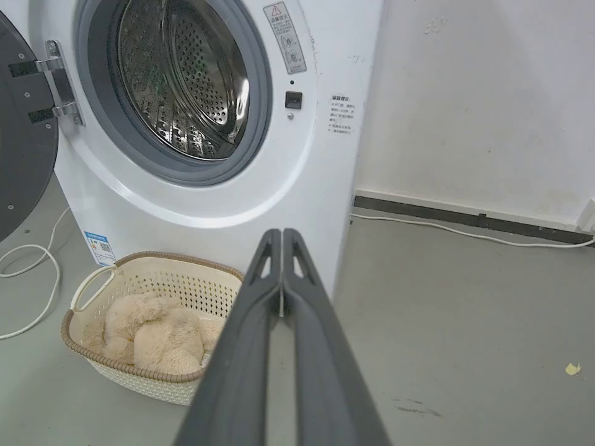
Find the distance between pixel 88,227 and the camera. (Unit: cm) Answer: Looks like 66.4 cm.
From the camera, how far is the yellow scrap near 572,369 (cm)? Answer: It's about 63.2 cm away.
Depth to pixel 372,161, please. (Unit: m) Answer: About 0.962 m.
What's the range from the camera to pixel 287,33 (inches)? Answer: Depth: 14.3 in.
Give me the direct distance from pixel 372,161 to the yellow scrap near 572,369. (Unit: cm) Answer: roughly 67.7 cm
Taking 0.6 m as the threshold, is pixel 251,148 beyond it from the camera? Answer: No
